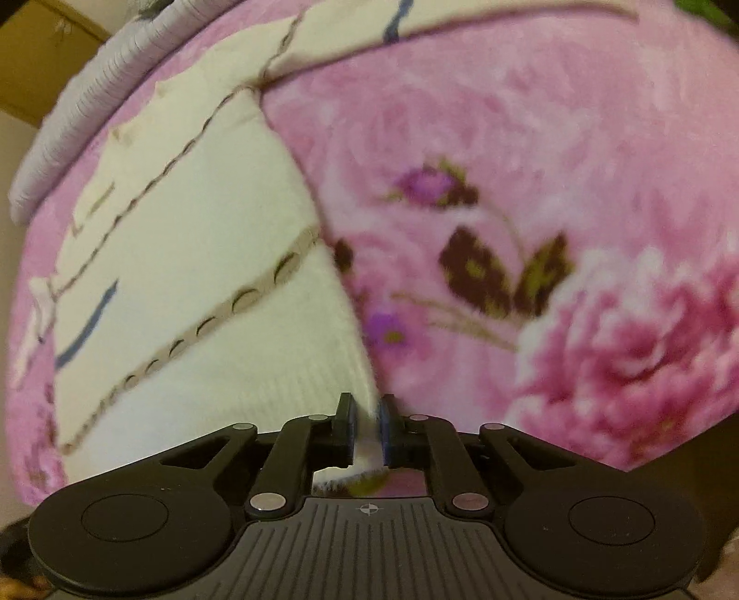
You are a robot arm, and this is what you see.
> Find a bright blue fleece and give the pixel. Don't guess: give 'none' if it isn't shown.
none
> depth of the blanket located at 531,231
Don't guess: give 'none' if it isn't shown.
160 millimeters
